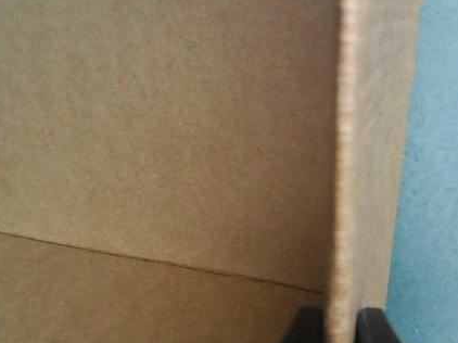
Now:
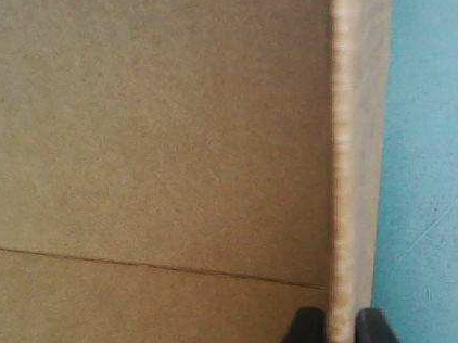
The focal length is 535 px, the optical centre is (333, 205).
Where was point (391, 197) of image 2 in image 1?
out of view
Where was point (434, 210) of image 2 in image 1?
out of view
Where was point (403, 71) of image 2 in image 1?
out of view
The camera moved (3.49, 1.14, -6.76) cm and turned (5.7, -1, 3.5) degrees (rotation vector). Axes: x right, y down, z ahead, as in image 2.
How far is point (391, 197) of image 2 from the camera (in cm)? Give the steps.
Match in image 1: out of view, so can't triangulate
Depth ≈ 36.5 cm
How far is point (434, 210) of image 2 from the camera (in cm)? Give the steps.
Match in image 1: out of view, so can't triangulate
Depth ≈ 36.1 cm
